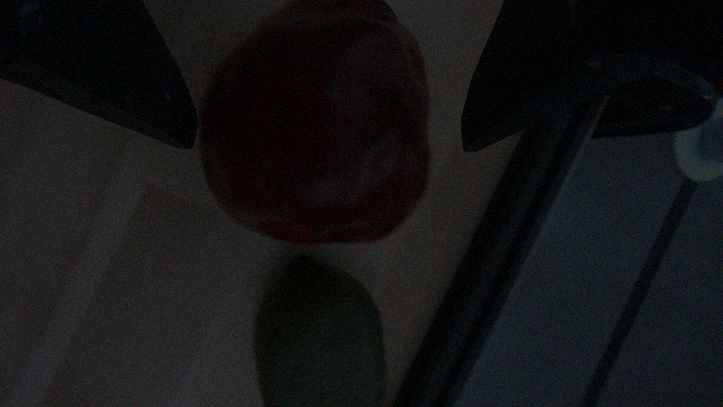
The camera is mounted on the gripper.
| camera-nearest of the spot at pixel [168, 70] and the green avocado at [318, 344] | the spot at pixel [168, 70] |
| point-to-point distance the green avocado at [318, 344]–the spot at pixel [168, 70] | 10 cm |
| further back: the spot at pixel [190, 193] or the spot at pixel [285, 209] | the spot at pixel [190, 193] |
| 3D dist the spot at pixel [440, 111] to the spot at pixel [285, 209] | 11 cm |
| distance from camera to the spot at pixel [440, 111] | 17 cm |
